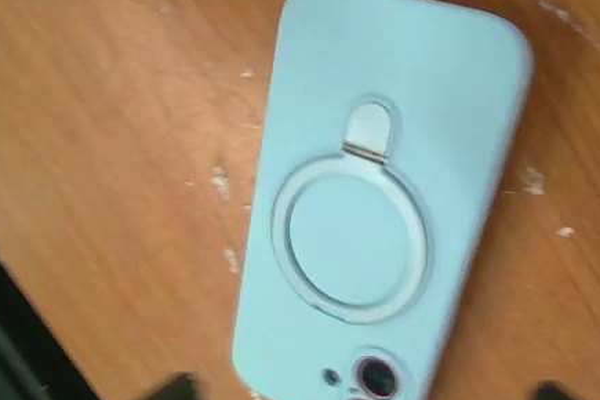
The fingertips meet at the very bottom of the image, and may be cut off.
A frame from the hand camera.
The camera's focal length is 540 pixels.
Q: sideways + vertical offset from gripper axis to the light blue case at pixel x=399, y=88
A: 0.8 centimeters right, 3.3 centimeters up
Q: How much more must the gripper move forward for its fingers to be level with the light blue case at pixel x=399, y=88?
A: 8.6 centimeters
